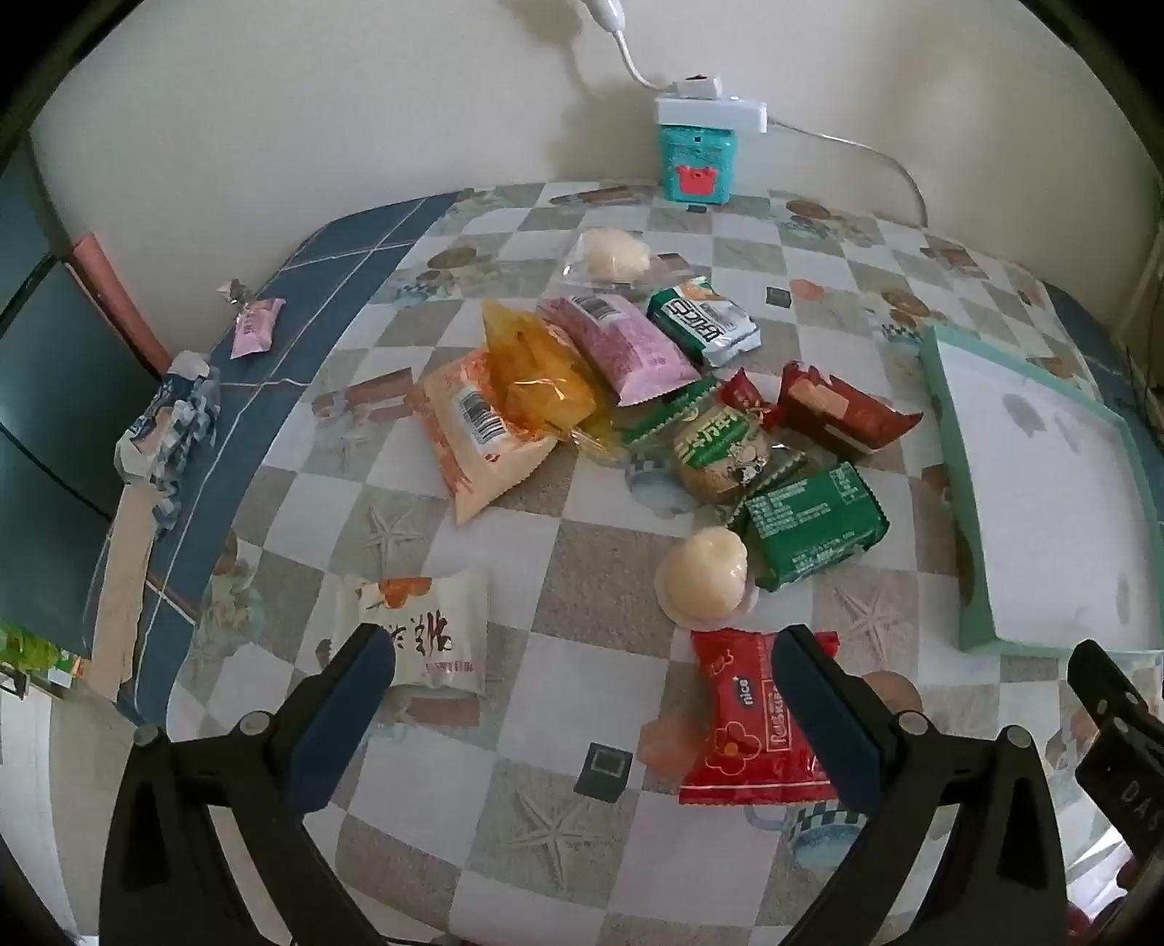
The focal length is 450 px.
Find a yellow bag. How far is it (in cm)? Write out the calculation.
Location: (535, 372)
Opposite edges: (497, 396), (589, 366)
Size in the image = √((589 - 497)² + (396 - 366)²) = 97 px
Real size ≈ 5.0 cm
Depth = focal length × real size / size in the image = 450 × 5.0 / 97 = 23.2 cm
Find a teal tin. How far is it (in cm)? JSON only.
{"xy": [695, 164], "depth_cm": 34.1}
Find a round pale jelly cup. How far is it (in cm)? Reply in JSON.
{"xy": [703, 575], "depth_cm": 17.1}
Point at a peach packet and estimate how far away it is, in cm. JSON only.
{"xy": [473, 430], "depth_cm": 21.9}
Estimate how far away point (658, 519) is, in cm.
22.0
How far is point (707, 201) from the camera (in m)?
0.381
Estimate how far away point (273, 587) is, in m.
0.227
